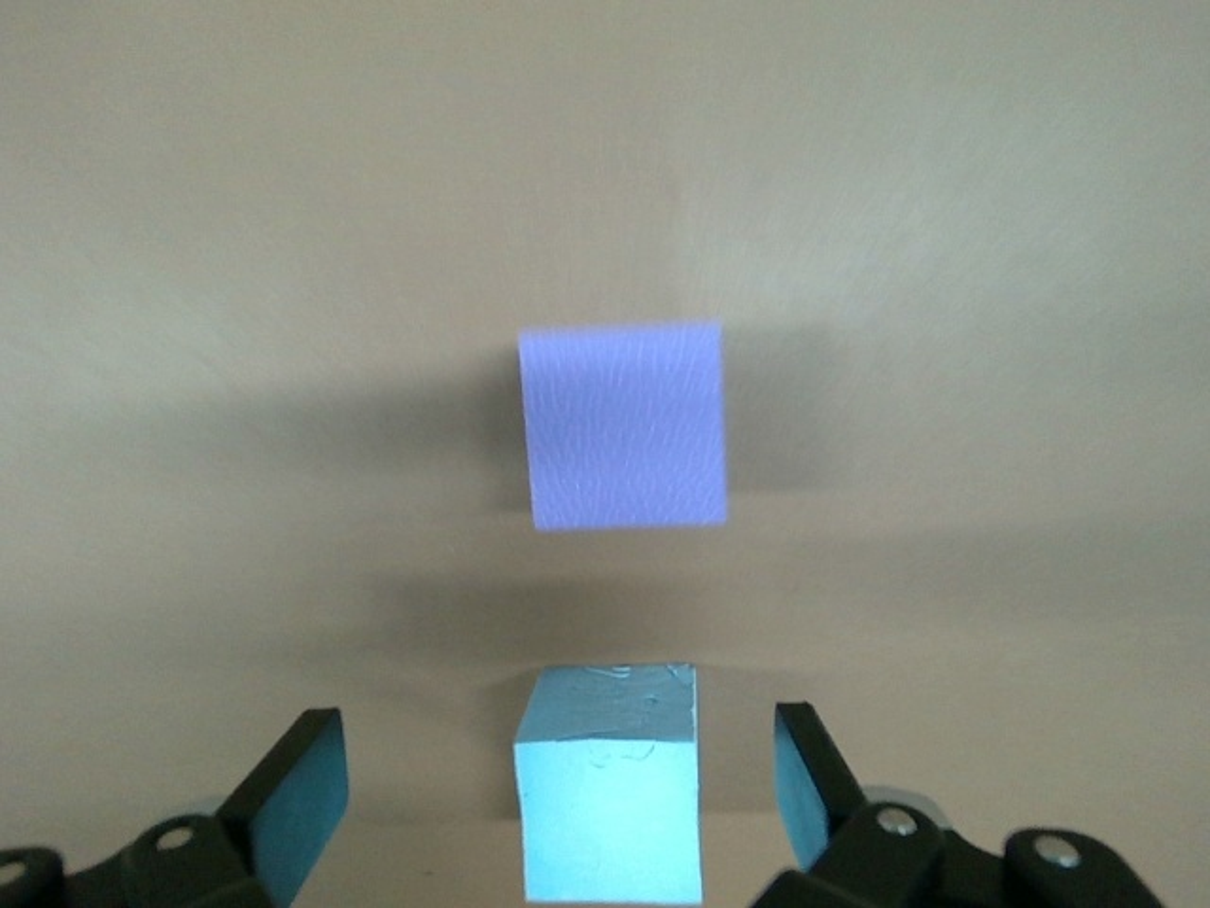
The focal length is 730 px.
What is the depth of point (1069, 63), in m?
0.245
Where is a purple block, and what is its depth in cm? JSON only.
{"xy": [624, 426], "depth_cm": 22.0}
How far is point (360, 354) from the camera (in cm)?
28.4
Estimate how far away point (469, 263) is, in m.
0.274
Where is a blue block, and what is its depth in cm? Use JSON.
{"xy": [609, 784], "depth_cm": 23.2}
